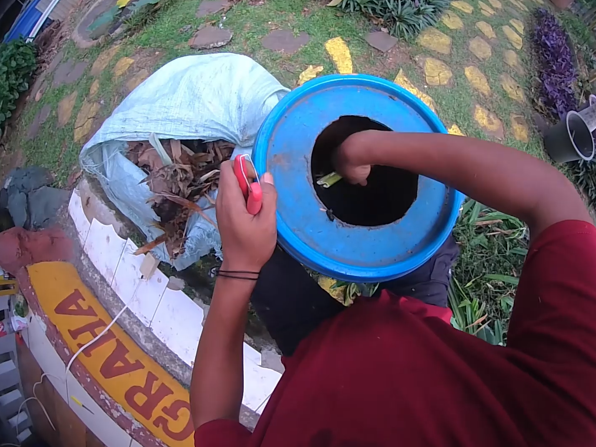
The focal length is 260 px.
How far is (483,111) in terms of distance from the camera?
45.52 inches

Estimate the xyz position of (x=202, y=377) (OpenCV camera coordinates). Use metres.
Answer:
(-0.141, 0.214, 0.298)

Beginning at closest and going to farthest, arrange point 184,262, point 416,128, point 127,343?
point 416,128
point 184,262
point 127,343

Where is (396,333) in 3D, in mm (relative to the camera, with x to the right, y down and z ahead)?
(131, 150, 305)

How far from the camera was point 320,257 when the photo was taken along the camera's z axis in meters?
0.310

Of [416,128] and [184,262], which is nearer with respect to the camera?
[416,128]

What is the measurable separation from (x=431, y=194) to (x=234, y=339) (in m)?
0.345

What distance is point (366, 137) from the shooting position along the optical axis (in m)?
0.312

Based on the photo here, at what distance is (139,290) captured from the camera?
0.979 m

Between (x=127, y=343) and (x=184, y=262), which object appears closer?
(x=184, y=262)

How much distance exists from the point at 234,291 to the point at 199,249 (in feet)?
1.119

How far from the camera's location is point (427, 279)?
0.527 metres

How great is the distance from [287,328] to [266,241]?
1.031ft

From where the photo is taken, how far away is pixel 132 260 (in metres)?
0.994

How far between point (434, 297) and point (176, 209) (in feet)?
2.126

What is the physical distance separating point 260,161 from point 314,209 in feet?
0.308

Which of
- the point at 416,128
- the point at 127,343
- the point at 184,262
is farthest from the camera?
the point at 127,343

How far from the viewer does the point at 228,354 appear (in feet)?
1.006

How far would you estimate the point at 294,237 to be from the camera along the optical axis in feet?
1.020

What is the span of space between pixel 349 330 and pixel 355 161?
260 mm

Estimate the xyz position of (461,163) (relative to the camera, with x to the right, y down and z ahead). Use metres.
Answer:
(0.163, -0.063, 0.215)

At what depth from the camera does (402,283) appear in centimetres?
55.3
